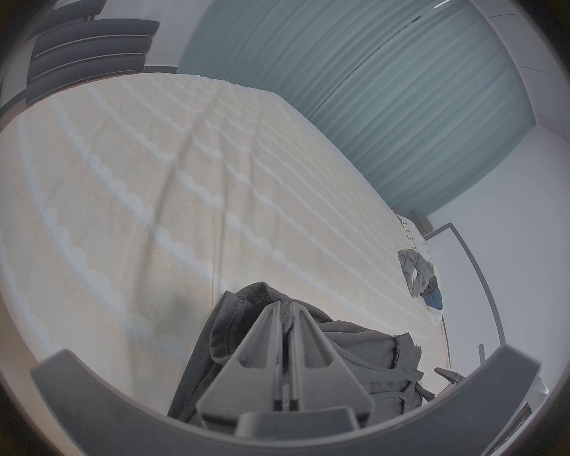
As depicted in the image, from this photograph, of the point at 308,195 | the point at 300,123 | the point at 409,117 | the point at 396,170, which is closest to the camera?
the point at 308,195

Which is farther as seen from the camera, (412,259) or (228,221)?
(412,259)

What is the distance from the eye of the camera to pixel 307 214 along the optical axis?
0.32 meters

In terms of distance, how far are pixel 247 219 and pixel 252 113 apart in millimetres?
412

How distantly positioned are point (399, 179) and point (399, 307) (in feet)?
4.83

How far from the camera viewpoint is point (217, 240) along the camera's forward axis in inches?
6.66

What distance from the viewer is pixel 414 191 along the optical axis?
140.0 cm

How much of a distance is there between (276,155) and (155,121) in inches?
10.44

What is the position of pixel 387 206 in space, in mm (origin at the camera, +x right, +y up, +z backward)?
(856, 179, -1179)

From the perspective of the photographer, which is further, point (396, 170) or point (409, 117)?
point (396, 170)

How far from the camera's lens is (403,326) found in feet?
1.17

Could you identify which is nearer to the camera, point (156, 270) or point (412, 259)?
point (156, 270)

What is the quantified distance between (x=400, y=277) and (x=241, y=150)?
26.45 inches

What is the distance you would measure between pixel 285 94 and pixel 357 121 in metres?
0.67

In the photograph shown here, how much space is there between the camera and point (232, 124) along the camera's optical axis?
0.32m

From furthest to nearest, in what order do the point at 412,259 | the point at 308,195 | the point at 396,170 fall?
the point at 396,170, the point at 412,259, the point at 308,195

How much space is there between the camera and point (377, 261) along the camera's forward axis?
1.420 feet

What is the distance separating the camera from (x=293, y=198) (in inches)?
12.16

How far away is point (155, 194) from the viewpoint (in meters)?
0.14

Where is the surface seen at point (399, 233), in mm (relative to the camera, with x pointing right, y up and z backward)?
(776, -41, -934)

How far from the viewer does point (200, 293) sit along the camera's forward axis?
131mm

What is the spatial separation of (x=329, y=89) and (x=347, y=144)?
509mm

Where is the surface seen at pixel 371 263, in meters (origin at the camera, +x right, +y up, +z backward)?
(0.240, -0.098, -0.400)
